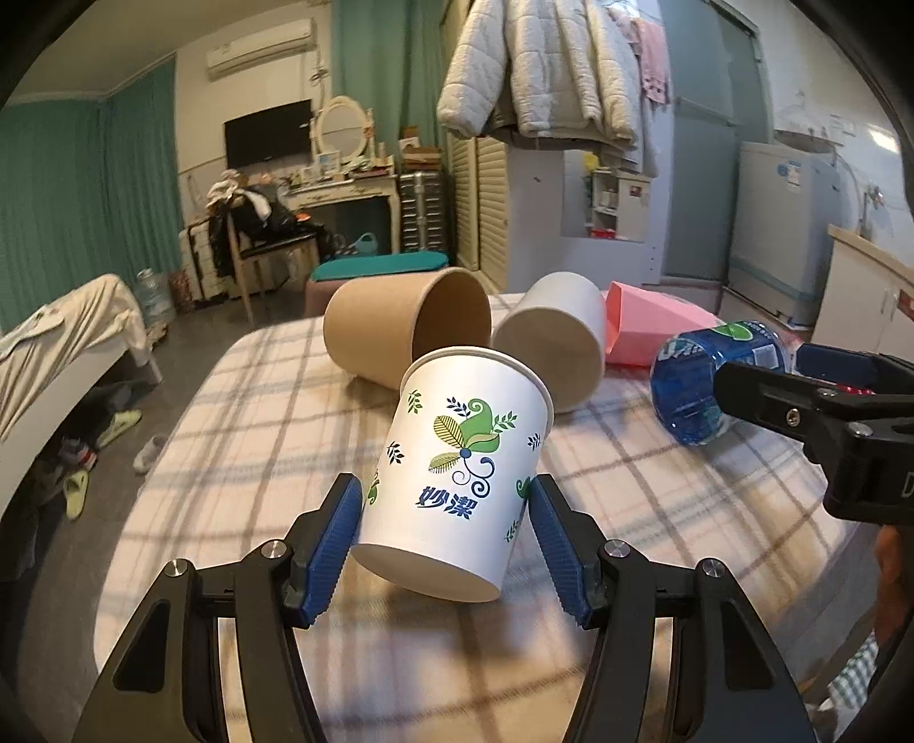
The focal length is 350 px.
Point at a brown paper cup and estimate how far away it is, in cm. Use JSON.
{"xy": [382, 323], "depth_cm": 19.2}
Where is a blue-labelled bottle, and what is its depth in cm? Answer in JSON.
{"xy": [684, 370], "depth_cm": 17.3}
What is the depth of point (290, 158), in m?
2.004
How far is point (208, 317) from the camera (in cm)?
199.3
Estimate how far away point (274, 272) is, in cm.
222.7
